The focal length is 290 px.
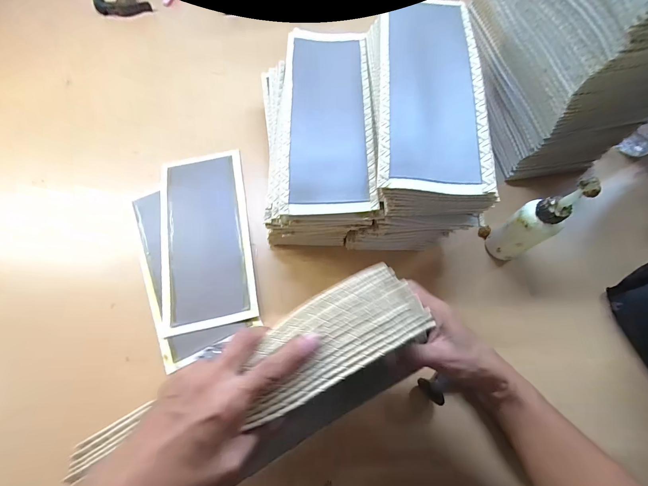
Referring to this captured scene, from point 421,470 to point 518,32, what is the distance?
0.538 m

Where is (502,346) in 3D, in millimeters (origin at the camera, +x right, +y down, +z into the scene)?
(207, 120, 335)

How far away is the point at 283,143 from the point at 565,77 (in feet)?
1.040

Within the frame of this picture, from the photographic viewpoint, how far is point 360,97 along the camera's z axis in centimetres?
35.9

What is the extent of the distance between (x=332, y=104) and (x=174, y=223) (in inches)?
11.51

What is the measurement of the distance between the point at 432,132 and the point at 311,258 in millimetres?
232

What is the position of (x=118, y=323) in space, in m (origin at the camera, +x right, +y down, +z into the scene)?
(-0.546, 0.214, 0.764)

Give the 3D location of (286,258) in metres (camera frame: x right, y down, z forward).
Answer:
(-0.054, 0.022, 0.421)

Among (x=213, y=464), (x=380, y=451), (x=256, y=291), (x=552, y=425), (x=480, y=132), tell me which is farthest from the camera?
(x=256, y=291)

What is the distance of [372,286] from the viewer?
0.751 feet

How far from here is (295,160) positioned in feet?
1.090

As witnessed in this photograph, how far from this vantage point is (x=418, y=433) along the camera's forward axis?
32.6 centimetres

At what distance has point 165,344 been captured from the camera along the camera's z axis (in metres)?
0.379

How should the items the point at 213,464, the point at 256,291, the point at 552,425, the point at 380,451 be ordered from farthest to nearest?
the point at 256,291 > the point at 380,451 > the point at 552,425 > the point at 213,464

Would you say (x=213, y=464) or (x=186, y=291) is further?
(x=186, y=291)

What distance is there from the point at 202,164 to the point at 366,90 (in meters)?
0.296

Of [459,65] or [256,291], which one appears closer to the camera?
[459,65]

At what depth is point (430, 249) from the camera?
0.416m

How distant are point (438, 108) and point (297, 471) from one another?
41.5 centimetres

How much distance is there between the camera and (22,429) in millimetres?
619

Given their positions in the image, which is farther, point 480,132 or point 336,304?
point 480,132

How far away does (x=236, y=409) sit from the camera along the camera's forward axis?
18.8 centimetres

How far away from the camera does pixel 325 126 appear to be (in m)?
0.349
